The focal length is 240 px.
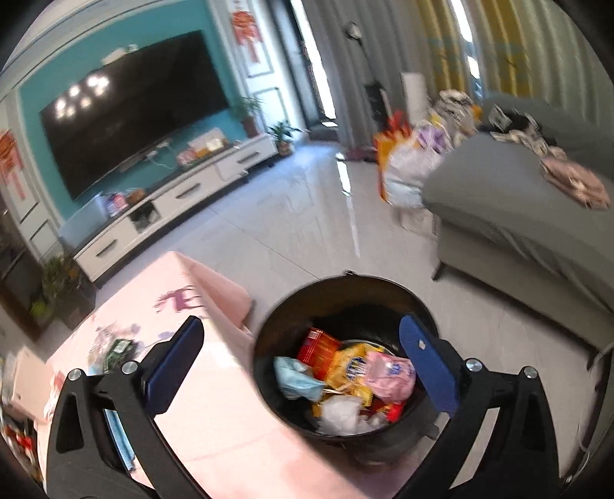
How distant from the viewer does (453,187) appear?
0.507 meters

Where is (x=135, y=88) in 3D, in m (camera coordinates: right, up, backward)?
(-1.407, 1.343, -1.241)

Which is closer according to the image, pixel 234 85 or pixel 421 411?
pixel 421 411

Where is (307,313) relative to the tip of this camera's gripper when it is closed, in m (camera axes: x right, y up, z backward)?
(0.004, -0.061, -0.222)

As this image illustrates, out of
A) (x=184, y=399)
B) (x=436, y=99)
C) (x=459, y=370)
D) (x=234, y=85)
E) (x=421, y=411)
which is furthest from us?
(x=234, y=85)

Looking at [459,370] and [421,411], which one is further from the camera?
[421,411]

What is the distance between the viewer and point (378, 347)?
0.359 m

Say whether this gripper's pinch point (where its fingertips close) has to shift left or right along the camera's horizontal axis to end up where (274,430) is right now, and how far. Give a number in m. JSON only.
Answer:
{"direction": "left", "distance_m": 0.032}

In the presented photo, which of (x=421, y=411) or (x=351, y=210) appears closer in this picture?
(x=421, y=411)

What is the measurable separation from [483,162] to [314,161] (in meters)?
1.652

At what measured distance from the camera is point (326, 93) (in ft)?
7.541

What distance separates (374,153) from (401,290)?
5.691 feet

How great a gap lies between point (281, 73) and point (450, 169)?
94.41 inches

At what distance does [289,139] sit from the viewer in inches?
93.50

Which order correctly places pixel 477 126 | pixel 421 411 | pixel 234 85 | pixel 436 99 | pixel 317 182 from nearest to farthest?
pixel 421 411 < pixel 477 126 < pixel 436 99 < pixel 317 182 < pixel 234 85

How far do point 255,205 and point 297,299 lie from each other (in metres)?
1.401

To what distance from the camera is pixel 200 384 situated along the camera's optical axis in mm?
254

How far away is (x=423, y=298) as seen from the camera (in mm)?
727

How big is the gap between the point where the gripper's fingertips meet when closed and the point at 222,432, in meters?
0.208

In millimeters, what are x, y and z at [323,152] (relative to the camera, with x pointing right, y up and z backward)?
(191, 964, -2214)

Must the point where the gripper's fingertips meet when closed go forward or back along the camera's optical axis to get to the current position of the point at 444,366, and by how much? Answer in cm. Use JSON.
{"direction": "back", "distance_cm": 6.5}

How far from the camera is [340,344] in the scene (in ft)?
1.260

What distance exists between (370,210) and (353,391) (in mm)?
1040

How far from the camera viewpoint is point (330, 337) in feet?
1.227

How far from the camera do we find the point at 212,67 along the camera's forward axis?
1597 millimetres

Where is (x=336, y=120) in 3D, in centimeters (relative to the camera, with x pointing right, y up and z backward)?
(31.1, 122.5, -200.9)

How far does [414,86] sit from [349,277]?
149.7cm
